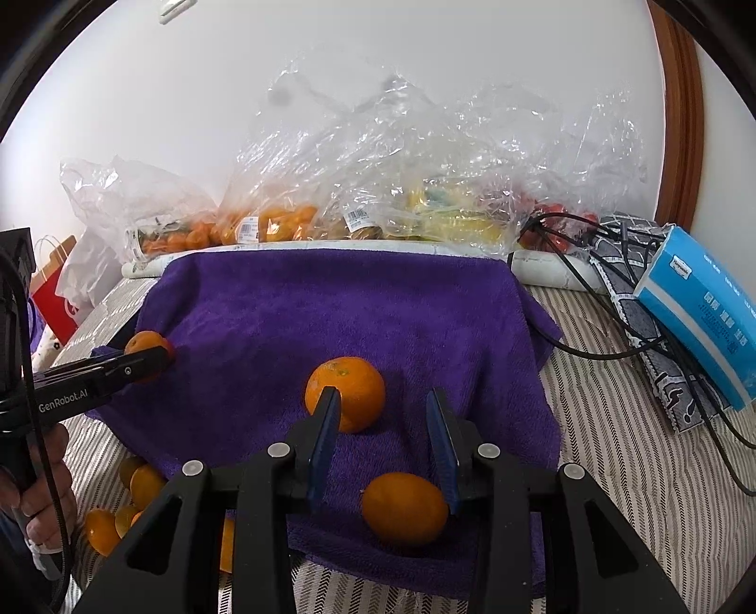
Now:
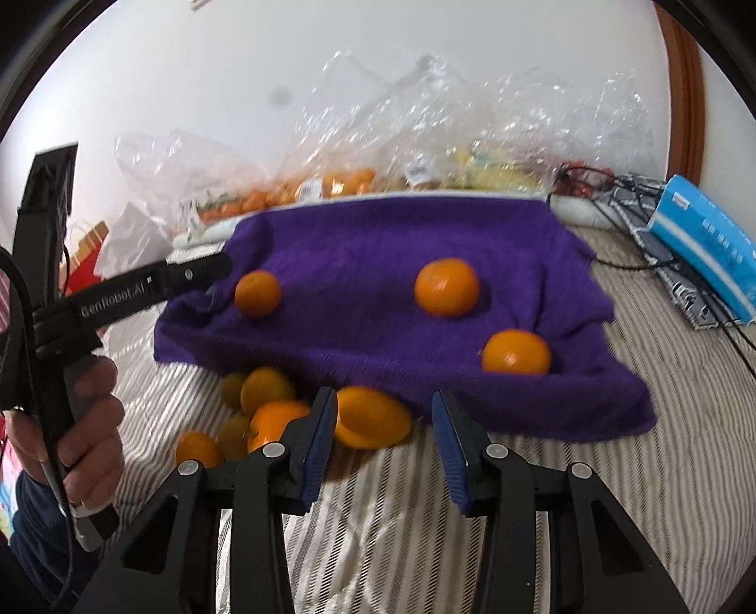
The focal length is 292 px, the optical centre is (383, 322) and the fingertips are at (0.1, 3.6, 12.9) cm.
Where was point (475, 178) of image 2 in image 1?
[422, 226]
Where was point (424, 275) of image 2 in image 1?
[314, 379]
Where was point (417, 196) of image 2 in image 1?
[348, 249]
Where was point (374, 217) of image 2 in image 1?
[300, 271]
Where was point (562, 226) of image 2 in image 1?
[525, 290]
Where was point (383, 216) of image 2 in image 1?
[310, 271]
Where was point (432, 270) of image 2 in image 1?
[322, 373]
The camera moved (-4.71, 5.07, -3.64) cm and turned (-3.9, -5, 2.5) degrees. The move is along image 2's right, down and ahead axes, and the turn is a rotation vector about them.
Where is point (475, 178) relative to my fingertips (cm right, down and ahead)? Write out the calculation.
Match in image 1: (422, 226)
Lens distortion: too large to triangulate
Depth ~ 27.9 cm
Right of the camera ~ 10.0 cm
Down from the camera ~ -15.7 cm
Offset = (right, down, depth) - fingertips = (10.0, -15.7, 27.9) - (0.1, 3.6, 12.9) = (9.9, -19.3, 15.0) cm
Would closing now pinch that exact spot? no
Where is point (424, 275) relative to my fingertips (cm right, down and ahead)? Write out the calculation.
Match in image 1: (314, 379)
Lens distortion: small
Corrected for the turn = (314, 379) rotated by (3.9, 5, -2.5) degrees = (343, 360)
Disparity in y = 360 - 275 = 85 px
Pixels from centre = 360 - 322 = 38 px
Depth = (focal length * move down - pixels from centre * move ahead) / disparity = (292 * 5.07 - 38 * (-3.64)) / 85 = (1480.44 - (-138.32)) / 85 = 1618.76 / 85 = 19.0 cm
Right of the camera = (x - centre x) * depth / focal length = (424 - 383) * 19.0 / 292 = 2.7 cm
Down from the camera = (y - centre y) * depth / focal length = (275 - 322) * 19.0 / 292 = -3.1 cm
Offset = (right, down, depth) - fingertips = (2.7, -3.1, 19.0) - (0.1, 3.6, 12.9) = (2.6, -6.7, 6.1) cm
Would closing now pinch that exact spot? no
